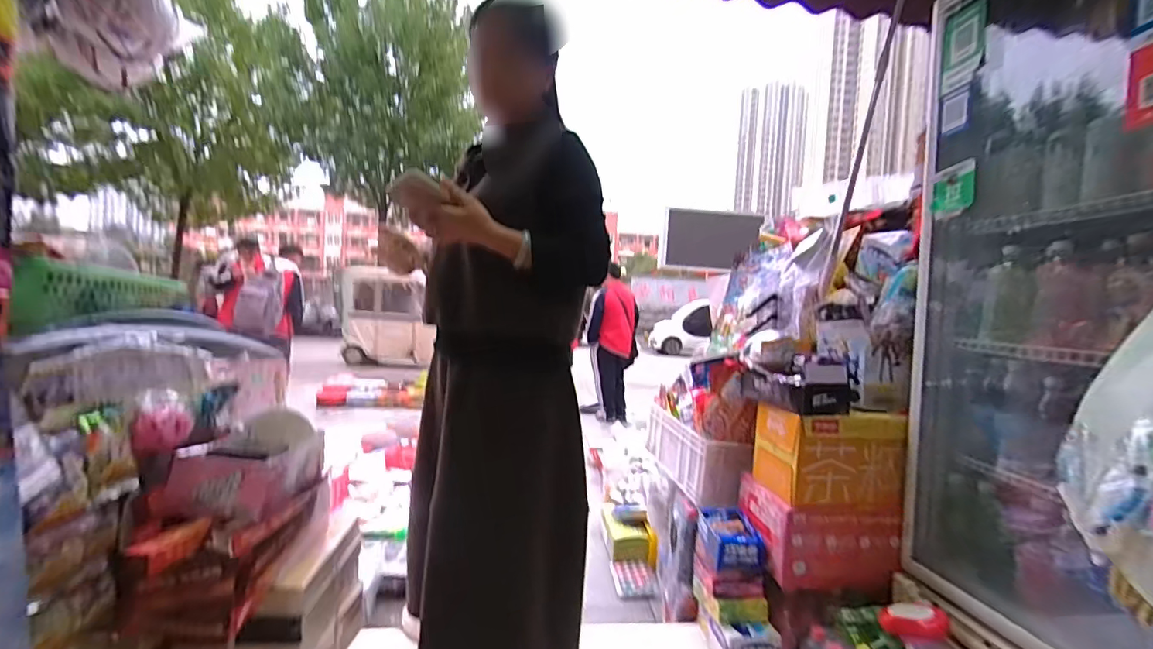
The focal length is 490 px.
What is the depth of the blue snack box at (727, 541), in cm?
125.5
